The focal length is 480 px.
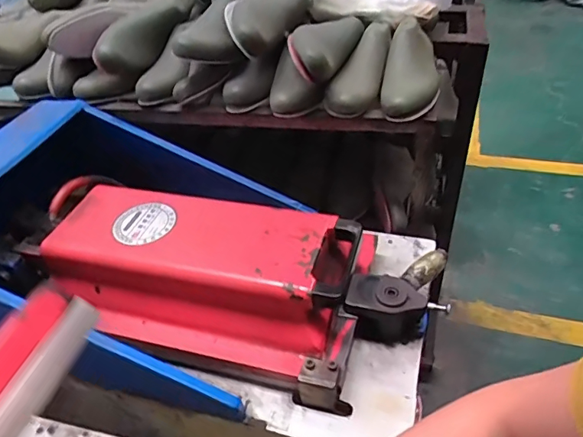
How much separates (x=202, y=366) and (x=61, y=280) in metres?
0.263

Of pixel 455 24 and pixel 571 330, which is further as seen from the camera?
pixel 571 330

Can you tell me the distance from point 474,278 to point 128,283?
5.060ft

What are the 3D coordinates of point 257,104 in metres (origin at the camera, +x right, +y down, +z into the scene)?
(-0.060, -0.201, 0.851)

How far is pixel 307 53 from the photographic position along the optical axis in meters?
0.734

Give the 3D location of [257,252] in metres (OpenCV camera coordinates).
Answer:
(-0.048, 0.048, 0.675)

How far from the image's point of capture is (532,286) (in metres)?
1.889

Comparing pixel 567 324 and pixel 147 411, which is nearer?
pixel 147 411

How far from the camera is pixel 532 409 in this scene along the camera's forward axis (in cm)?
36.4

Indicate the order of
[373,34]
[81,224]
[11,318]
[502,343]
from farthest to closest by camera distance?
[502,343] > [373,34] > [81,224] > [11,318]

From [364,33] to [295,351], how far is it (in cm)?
56.1

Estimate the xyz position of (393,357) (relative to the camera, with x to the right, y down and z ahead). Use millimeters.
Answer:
(144, 197, 682)

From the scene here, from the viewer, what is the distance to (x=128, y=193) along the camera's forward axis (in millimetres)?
799

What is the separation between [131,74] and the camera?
0.881m

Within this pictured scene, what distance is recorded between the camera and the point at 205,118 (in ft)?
2.871

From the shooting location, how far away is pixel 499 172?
7.927 feet

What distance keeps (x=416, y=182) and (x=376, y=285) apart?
276 mm

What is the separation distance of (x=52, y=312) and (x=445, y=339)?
154.1 cm

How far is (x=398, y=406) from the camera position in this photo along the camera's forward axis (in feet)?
2.059

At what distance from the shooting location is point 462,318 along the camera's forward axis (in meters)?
1.751

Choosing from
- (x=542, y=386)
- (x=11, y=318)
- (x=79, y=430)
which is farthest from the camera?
(x=79, y=430)

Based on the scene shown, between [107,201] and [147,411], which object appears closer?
[147,411]

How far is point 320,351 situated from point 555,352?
1.265m
